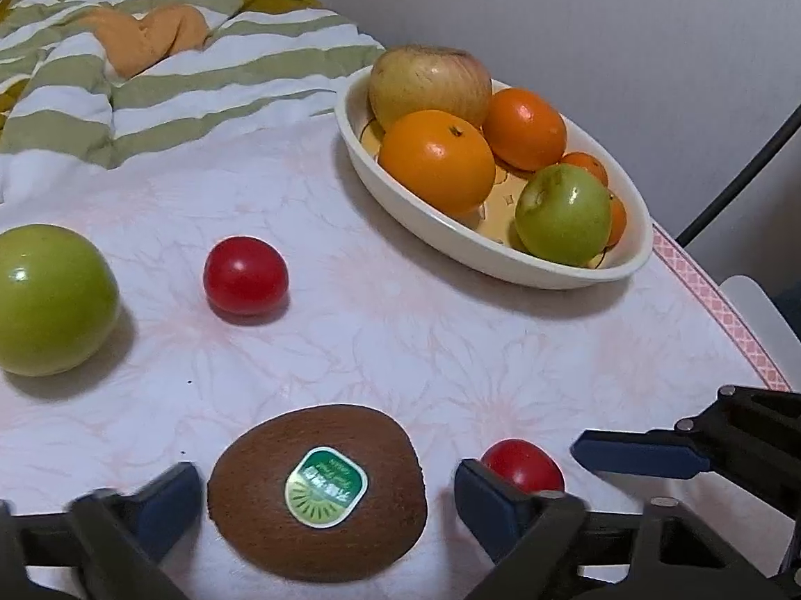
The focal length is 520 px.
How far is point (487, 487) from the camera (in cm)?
12.6
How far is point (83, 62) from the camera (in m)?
0.548
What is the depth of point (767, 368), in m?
0.257
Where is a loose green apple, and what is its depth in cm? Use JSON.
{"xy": [45, 300], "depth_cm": 14.5}
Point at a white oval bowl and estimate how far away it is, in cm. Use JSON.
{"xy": [558, 276], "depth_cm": 21.7}
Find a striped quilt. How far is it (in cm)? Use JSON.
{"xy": [51, 78], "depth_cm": 51.5}
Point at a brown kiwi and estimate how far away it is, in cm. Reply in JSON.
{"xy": [318, 494], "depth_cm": 13.0}
